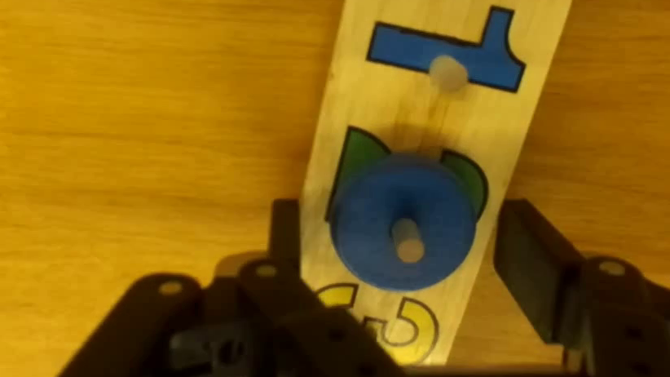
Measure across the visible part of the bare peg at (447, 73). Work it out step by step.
Physical span ≈ 1.0 cm
Endpoints: (433, 59), (462, 88)
Span in the image = √((462 − 433)² + (88 − 59)²) = 41 px
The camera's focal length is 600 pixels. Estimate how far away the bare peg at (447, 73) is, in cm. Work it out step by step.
Distance from the camera = focal length × physical span / span in the image = 600 × 1.0 / 41 = 14.6 cm
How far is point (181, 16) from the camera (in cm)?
15.7
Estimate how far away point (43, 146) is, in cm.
17.1
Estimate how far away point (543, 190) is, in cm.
17.0
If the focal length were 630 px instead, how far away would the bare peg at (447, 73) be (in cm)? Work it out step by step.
Distance from the camera = focal length × physical span / span in the image = 630 × 1.0 / 41 = 15.4 cm
